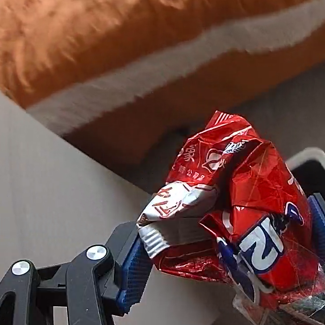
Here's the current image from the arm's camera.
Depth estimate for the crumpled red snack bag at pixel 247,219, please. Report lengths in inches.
3.0 inches from the camera.
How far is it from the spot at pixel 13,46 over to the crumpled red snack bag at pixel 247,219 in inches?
That's roughly 25.5 inches.
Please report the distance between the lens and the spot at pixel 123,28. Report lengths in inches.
Somewhere near 17.9 inches.
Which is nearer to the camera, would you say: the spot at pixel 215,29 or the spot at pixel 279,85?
The spot at pixel 215,29 is nearer the lens.
